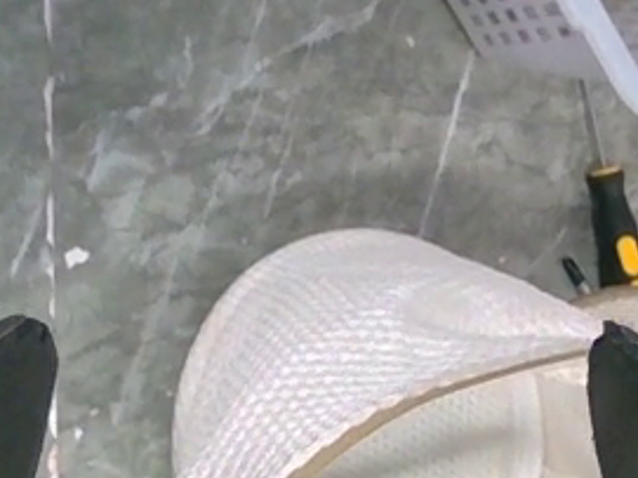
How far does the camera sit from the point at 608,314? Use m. Maybe 0.410 m.
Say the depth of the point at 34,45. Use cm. 35.2 cm.
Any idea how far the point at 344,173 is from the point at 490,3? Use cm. Straight line: 9.4 cm.
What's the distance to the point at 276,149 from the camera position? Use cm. Depth: 40.4 cm.
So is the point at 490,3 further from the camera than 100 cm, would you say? No
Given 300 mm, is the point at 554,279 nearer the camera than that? No
